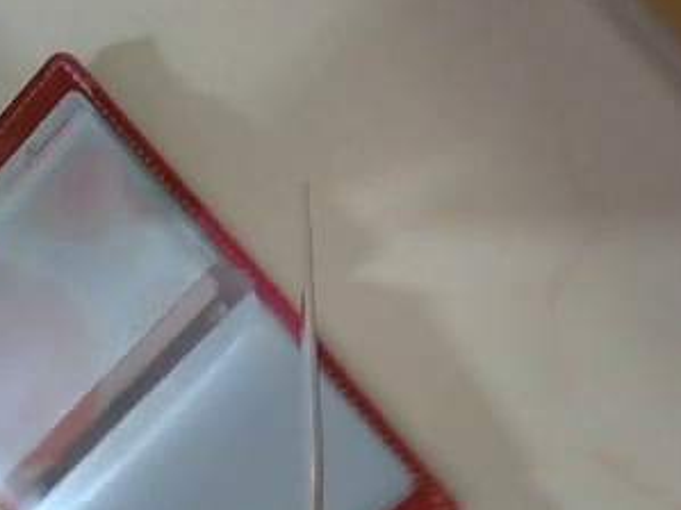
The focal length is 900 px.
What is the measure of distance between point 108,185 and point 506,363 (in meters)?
0.109

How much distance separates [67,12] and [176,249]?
73mm

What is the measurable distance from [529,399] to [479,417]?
13 mm

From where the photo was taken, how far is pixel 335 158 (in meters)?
0.222

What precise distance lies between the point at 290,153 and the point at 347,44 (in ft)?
0.097

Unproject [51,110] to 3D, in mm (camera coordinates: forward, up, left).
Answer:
(238, 38, 77)

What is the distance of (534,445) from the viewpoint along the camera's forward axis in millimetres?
209

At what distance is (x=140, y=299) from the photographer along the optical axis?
226 mm

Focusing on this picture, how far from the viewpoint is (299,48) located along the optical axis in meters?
0.224

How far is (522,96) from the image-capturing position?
0.691ft

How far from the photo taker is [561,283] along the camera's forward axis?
20.8 centimetres

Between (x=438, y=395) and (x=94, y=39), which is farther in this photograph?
(x=94, y=39)

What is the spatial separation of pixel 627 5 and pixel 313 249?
0.090 metres

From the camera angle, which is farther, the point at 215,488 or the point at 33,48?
the point at 33,48

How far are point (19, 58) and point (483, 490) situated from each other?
0.550ft

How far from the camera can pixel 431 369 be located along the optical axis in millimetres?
216

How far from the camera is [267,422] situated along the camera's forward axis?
21.7 centimetres

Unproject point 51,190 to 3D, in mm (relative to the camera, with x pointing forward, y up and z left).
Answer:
(233, 17, 76)

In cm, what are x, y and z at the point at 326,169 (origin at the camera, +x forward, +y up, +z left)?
(22.2, 2.1, 0.4)

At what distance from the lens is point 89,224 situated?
0.230 metres

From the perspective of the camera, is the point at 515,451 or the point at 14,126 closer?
the point at 515,451
